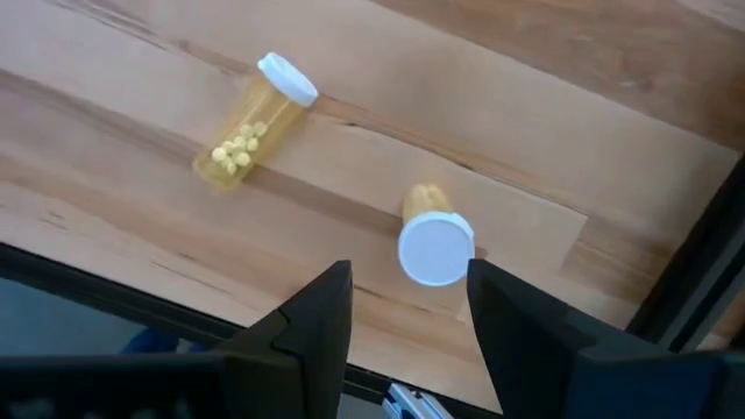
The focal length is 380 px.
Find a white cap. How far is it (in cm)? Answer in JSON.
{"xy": [437, 243], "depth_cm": 13.5}
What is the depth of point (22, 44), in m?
0.178
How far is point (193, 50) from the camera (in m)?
0.175
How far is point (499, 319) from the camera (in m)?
0.084
